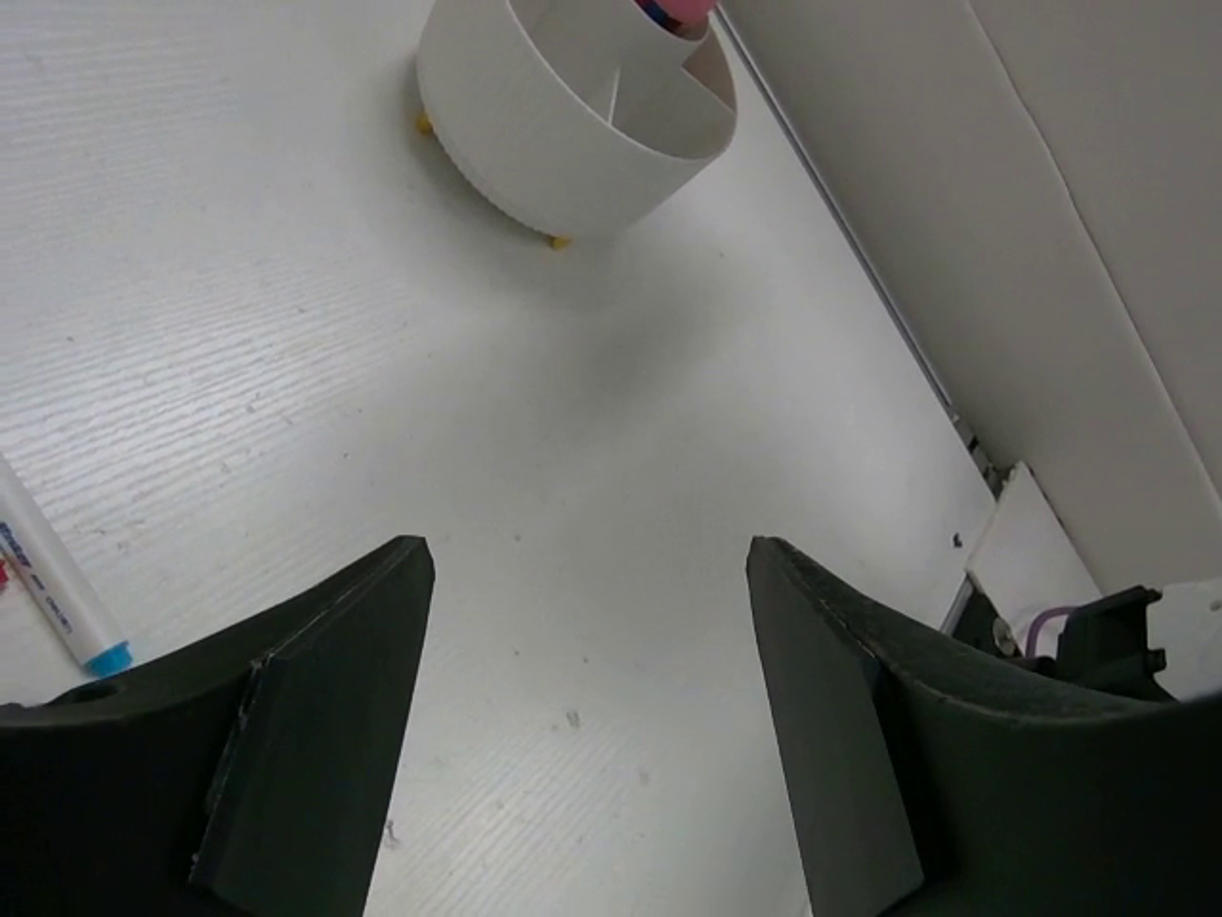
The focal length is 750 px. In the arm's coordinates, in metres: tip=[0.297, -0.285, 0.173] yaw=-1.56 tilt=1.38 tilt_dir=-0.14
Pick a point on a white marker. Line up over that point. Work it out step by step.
White marker: pixel (31, 545)
Spot straight below the gripper: (328, 669)
Offset right in the image ~ -0.095 m
Offset up in the image ~ 0.024 m
Image right, in the arm's axes = (cos(yaw), sin(yaw)) = (cos(-1.56), sin(-1.56)) = (0.011, -1.000)
Image up, in the arm's axes = (-sin(yaw), cos(yaw)) = (1.000, 0.011)
Move = offset right * image right + offset up * image up = -0.095 * (0.011, -1.000) + 0.024 * (1.000, 0.011) = (0.023, 0.095) m
Goal = tip + move = (0.297, -0.285) + (0.023, 0.095) = (0.320, -0.190) m
Length of the move = sqrt(0.023**2 + 0.095**2) = 0.098 m
Lined up before moving (within 0.02 m)? 0.098 >= 0.02, so no
